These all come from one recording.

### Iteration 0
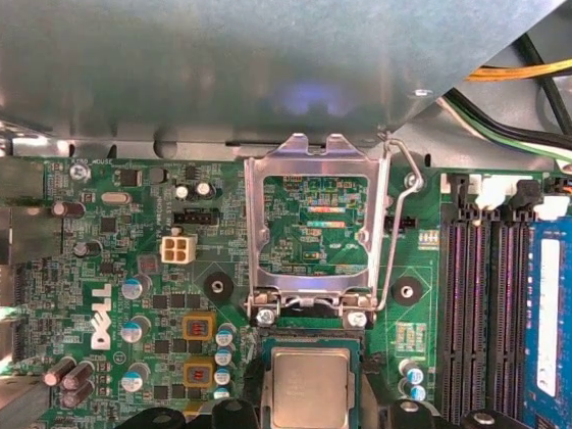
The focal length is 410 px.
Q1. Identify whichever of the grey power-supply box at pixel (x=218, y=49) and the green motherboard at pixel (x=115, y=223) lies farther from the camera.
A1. green motherboard

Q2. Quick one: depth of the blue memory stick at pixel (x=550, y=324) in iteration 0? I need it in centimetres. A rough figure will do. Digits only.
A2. 14

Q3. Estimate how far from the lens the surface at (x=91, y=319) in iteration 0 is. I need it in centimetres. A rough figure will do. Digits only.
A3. 16


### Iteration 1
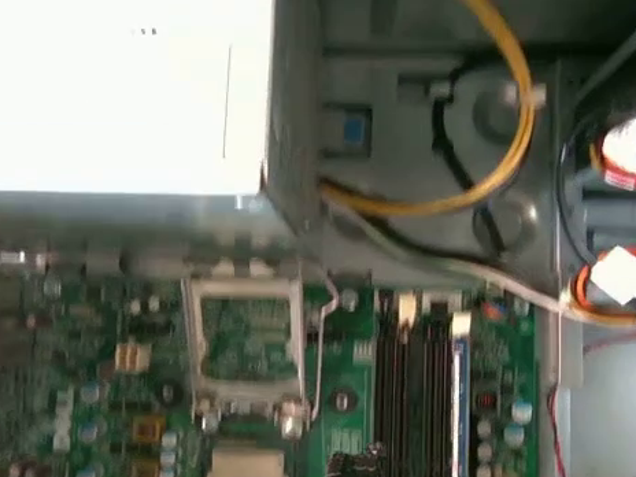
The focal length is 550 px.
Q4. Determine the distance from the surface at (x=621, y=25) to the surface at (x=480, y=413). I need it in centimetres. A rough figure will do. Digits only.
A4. 17

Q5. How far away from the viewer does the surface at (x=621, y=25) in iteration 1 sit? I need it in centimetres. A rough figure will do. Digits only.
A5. 22

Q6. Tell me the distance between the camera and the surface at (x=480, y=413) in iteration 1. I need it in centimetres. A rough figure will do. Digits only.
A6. 22

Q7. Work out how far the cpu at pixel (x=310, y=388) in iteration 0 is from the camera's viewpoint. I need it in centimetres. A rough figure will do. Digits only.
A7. 15

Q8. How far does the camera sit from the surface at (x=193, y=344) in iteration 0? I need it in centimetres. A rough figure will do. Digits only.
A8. 16

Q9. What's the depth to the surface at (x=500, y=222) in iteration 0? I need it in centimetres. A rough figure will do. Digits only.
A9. 15

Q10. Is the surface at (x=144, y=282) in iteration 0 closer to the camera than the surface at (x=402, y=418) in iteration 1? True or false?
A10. true

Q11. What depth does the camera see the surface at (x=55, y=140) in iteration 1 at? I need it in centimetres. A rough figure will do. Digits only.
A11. 10

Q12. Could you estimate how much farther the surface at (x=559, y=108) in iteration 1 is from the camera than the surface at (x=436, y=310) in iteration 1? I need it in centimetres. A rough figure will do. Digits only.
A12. 3

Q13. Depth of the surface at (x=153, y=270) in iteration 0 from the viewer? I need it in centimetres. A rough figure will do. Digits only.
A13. 15

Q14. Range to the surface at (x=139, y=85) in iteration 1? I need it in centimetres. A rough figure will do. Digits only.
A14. 10

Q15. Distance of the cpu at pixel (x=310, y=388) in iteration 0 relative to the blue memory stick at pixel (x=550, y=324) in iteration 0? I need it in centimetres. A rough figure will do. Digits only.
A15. 9

